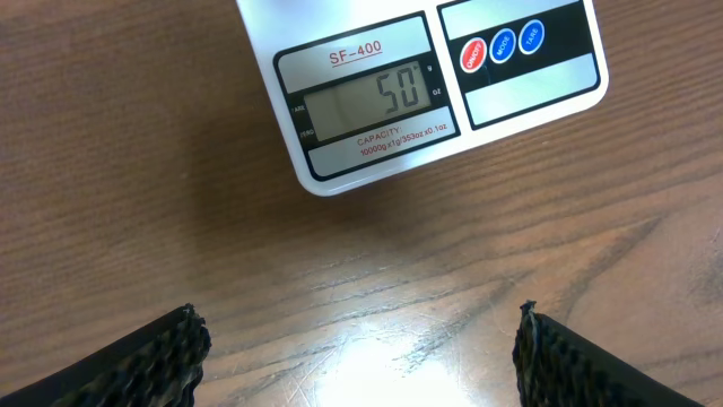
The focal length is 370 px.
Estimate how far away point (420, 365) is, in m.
0.169
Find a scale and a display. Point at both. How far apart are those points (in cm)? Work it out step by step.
Scale: at (404, 80), depth: about 15.5 cm
Display: at (388, 94), depth: about 15.4 cm
Gap across the image: about 0.9 cm
Depth gap = 15.5 - 15.4 = 0.1 cm
Distance = sqrt(gap across the image^2 + depth gap^2) = sqrt(0.9^2 + 0.1^2) = 0.9 cm
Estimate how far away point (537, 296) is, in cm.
17.7
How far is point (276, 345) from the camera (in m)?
0.163
